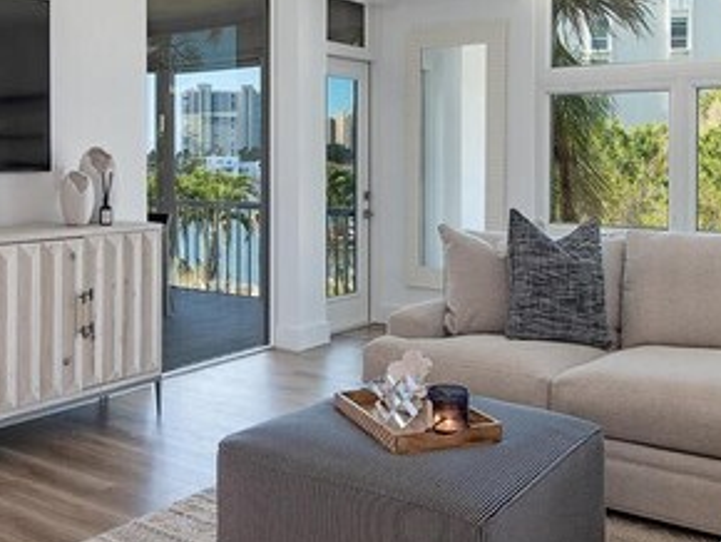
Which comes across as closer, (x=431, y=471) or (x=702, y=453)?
(x=431, y=471)

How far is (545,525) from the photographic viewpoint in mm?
2298

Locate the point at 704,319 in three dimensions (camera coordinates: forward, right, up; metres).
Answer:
(3.65, 1.36, -0.18)

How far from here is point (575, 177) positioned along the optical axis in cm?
598

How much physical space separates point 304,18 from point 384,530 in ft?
13.6

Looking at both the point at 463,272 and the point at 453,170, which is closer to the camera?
the point at 463,272

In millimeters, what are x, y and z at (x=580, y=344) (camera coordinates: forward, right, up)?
(3711, 889, -286)

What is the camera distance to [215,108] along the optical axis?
5322 millimetres

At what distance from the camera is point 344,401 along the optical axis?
2.64 meters

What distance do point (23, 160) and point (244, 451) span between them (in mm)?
2304

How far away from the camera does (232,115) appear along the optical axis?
5428 millimetres

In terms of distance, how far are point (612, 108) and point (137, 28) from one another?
3086mm

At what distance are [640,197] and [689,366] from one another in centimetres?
272

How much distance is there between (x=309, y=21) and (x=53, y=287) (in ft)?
8.97

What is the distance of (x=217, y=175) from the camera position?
5.42 m

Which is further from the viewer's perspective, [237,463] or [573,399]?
[573,399]

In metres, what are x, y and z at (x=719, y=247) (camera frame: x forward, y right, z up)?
(3.72, 1.46, 0.11)

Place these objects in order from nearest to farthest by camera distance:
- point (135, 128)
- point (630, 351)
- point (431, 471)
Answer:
point (431, 471) < point (630, 351) < point (135, 128)

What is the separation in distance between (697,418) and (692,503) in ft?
0.93

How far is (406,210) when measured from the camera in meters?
6.52

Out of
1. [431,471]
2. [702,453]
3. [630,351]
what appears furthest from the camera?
[630,351]

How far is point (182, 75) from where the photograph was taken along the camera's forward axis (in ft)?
16.7

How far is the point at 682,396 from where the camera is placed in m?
3.05
